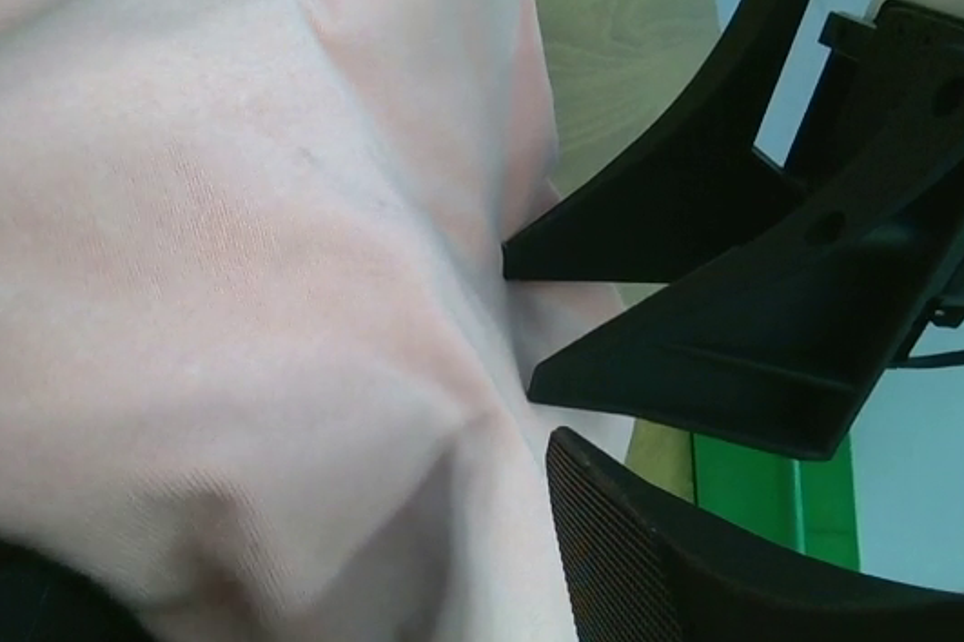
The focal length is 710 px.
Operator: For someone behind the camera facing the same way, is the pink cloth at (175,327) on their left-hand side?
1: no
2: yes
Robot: 2
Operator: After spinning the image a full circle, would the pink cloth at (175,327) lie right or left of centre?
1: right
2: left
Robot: 2
